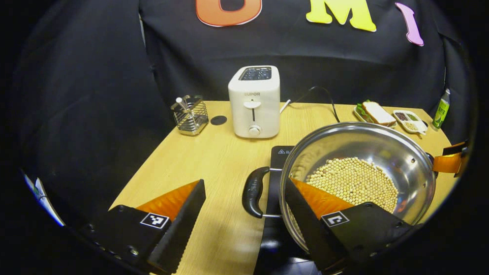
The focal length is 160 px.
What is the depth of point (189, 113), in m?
0.412
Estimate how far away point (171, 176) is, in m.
0.305
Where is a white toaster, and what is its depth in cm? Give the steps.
Position in the image: (254, 83)
Edge pixels: (230, 101), (279, 101)
Span in pixels = 279 - 230 = 49 px
Physical span ≈ 11.6 cm
Depth = focal length × physical span / span in pixels = 160 × 11.6 / 49 = 37.9 cm
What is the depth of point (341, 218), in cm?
6.2
